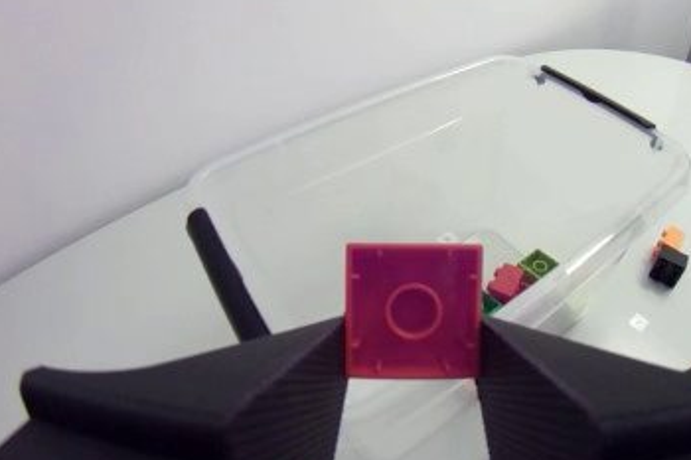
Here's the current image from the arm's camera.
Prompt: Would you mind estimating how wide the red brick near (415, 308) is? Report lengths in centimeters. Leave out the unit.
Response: 3.2

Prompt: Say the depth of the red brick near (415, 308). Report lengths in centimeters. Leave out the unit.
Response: 10.3

